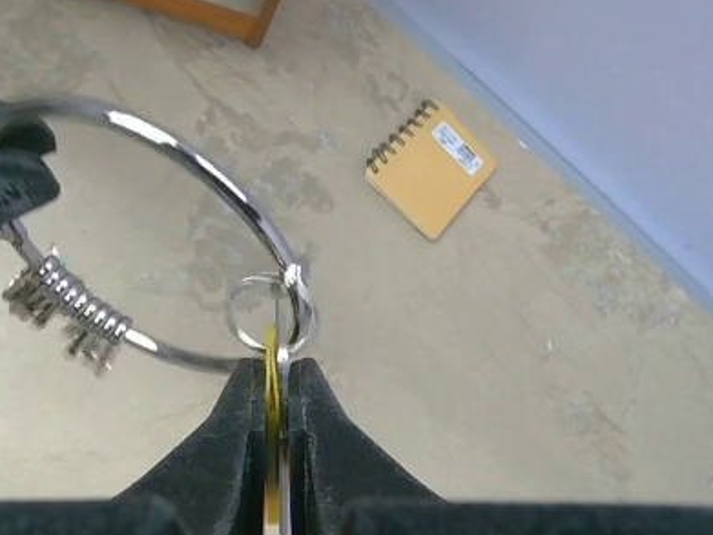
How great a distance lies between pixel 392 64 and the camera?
64.5 cm

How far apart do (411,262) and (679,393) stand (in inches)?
10.84

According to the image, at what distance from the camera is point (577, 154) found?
694mm

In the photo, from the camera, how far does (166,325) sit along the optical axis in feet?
1.648

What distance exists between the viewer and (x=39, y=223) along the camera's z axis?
488 millimetres

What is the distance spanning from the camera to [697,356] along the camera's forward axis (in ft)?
2.225

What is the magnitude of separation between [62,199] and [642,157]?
0.494 meters

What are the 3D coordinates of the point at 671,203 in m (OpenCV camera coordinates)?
(0.284, -0.057, 0.681)

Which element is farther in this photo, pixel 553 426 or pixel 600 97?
pixel 600 97

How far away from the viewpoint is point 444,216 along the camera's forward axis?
0.608m

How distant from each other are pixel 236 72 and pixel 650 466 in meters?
0.478

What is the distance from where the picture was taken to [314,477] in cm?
8.4

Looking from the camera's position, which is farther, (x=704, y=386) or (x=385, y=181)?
(x=704, y=386)

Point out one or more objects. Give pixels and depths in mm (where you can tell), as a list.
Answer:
- keyring [217, 185]
- notebook [431, 168]: 614 mm

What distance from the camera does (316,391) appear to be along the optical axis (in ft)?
0.393

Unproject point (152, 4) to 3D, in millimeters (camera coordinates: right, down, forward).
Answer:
(-160, -205, 552)

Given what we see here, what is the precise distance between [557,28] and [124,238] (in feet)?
1.289

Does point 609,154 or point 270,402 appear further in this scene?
point 609,154
